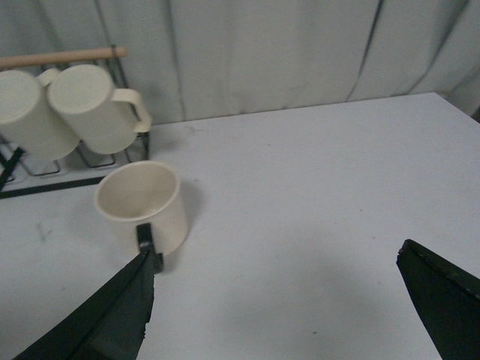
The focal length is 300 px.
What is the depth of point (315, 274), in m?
0.35
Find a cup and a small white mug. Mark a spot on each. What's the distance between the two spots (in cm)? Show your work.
Cup: at (31, 124), depth ≈ 35.3 cm
Small white mug: at (148, 180), depth ≈ 38.9 cm
Gap across the image ≈ 14.7 cm
Depth gap = 38.9 - 35.3 = 3.6 cm
Straight-line distance = √(gap across the image² + depth gap²) = √(14.7² + 3.6²) = 15.1 cm
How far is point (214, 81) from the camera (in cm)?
53.3
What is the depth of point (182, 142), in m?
0.55
